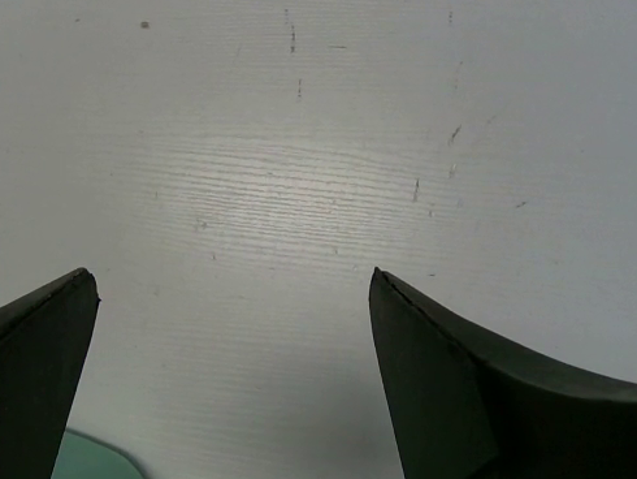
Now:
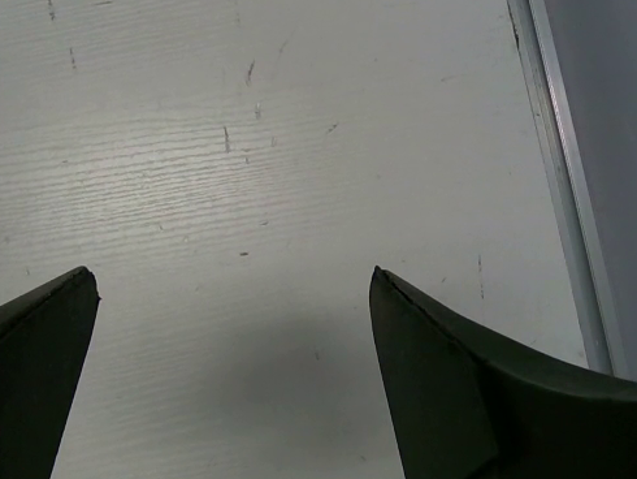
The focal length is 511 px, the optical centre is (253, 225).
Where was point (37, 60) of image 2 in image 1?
[269, 83]
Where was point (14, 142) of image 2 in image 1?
[233, 147]
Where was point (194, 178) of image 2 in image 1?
[377, 217]
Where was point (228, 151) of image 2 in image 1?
[414, 201]
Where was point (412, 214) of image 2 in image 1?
[582, 307]
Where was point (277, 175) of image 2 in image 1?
[455, 234]
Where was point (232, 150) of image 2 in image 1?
[418, 201]
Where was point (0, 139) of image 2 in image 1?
[222, 142]
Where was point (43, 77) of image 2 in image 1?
[271, 98]
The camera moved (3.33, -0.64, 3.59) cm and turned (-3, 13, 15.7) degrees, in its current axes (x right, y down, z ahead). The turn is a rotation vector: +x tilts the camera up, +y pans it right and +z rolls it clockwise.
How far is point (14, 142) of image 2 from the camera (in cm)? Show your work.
Match in image 1: (233, 147)
Lens distortion: small
Without the rotation = (233, 147) rotated by (3, -13, -15.7) degrees = (89, 141)
Parallax in x = 89 - 14 = 75 px
Pixels from centre = 89 - 253 = -164 px
Depth = (focal length * move right - pixels from centre * move ahead) / parallax = (511 * 3.33 - (-164) * 3.59) / 75 = (1701.63 - (-588.76)) / 75 = 2290.39 / 75 = 30.5 cm
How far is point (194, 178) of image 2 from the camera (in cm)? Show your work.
Match in image 1: (377, 217)
Lens distortion: small
Without the rotation = (377, 217) rotated by (3, -13, -15.7) degrees = (250, 174)
Parallax in x = 250 - 194 = 56 px
Pixels from centre = 250 - 253 = -3 px
Depth = (focal length * move right - pixels from centre * move ahead) / parallax = (511 * 3.33 - (-3) * 3.59) / 56 = (1701.63 - (-10.77)) / 56 = 1712.4 / 56 = 30.6 cm
